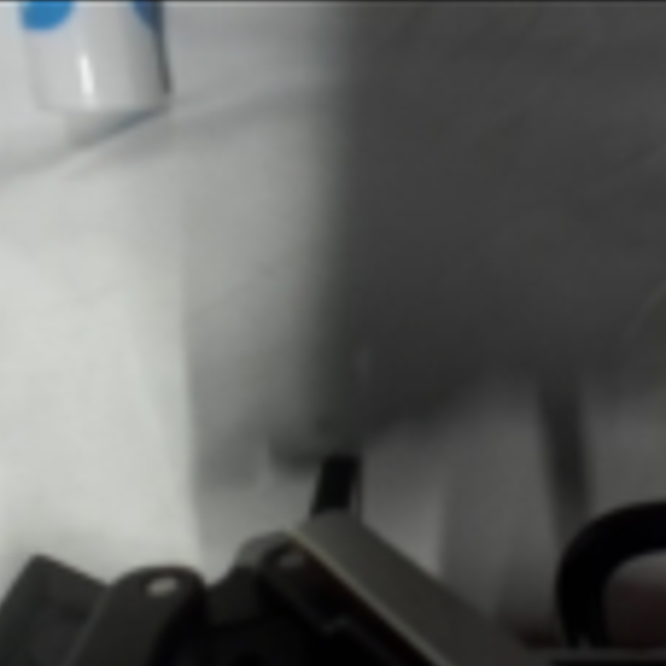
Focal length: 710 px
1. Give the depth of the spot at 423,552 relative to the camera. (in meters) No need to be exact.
Roughly 0.16 meters.
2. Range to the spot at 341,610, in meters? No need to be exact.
Roughly 0.09 meters.
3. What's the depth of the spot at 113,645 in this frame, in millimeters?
Roughly 89 millimeters.
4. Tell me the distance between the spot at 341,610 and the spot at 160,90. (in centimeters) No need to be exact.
Roughly 9 centimeters.
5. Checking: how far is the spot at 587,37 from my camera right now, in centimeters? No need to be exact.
Roughly 12 centimeters.
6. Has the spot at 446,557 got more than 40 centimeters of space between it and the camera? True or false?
False.
